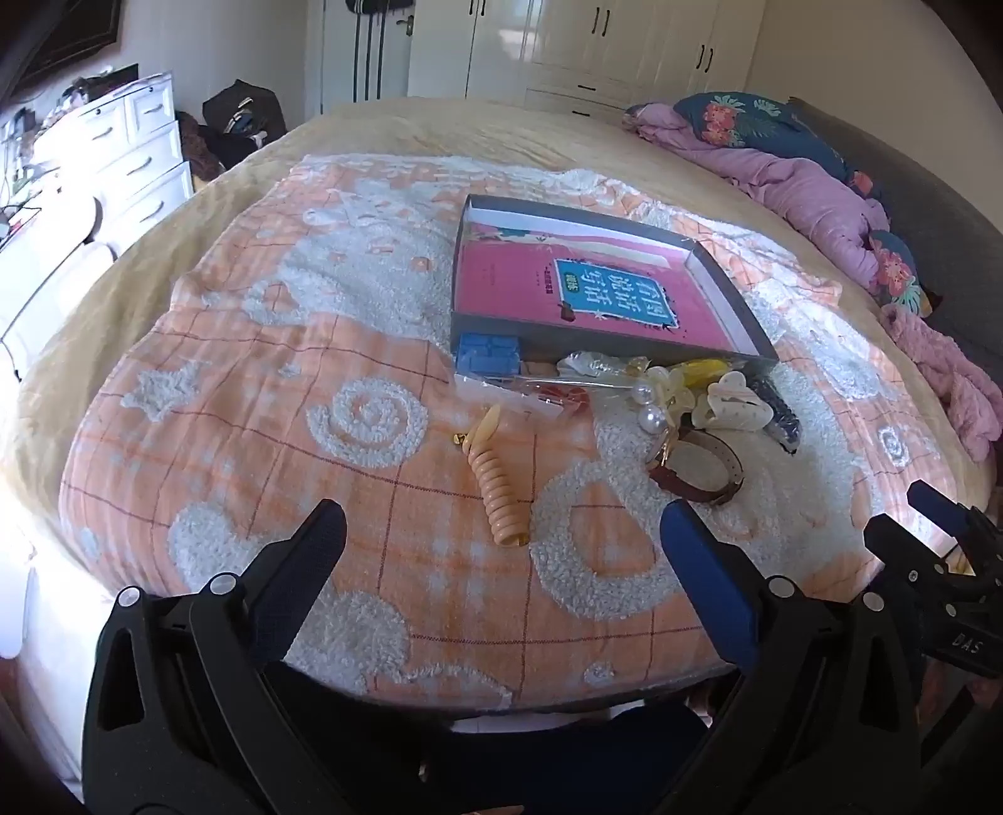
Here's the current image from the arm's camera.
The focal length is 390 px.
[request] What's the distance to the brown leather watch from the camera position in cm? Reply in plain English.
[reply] Approximately 22.3 cm.
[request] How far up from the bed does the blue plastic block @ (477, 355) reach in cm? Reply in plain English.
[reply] It stands 2.2 cm high.
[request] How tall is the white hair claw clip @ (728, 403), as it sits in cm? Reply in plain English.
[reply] Its top is 2.5 cm up.
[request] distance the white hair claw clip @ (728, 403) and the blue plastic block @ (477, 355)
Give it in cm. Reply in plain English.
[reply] ~19.2 cm
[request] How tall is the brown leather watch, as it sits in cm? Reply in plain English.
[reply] It's 1.5 cm tall.
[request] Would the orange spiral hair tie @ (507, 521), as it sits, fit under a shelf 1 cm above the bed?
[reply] no
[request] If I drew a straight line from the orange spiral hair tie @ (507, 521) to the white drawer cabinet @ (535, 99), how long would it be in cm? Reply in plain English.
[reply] I'd say 278.0 cm.
